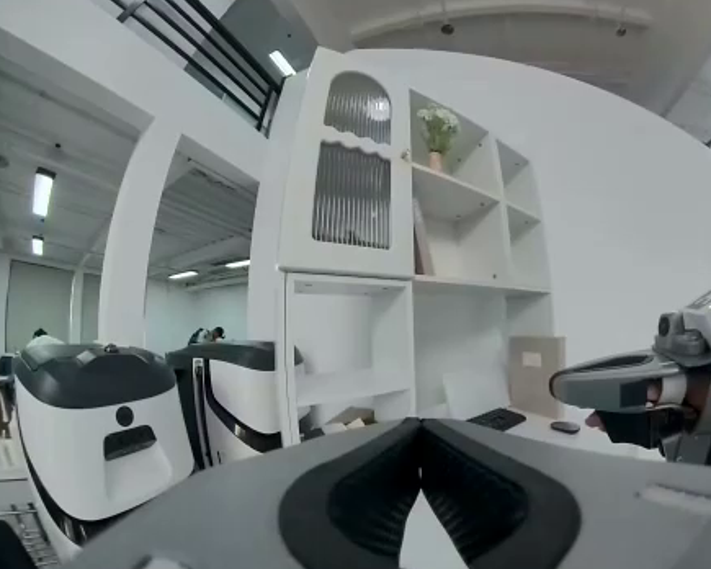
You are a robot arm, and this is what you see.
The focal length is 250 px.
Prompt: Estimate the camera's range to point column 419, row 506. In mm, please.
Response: 406 millimeters.

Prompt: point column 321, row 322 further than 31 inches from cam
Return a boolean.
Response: True

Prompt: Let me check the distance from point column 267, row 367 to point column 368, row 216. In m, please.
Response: 0.872 meters.

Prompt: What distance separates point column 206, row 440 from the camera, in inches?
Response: 39.4 inches.

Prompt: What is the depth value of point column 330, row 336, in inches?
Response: 57.1 inches.

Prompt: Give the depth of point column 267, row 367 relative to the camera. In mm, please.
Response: 1102 millimeters.

